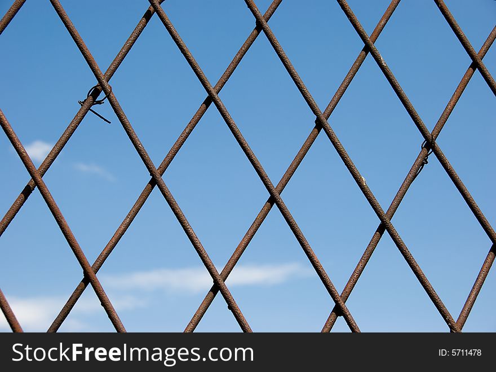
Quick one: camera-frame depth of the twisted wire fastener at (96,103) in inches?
It's 31.8 inches away.

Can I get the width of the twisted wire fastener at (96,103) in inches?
Around 1.3 inches across.

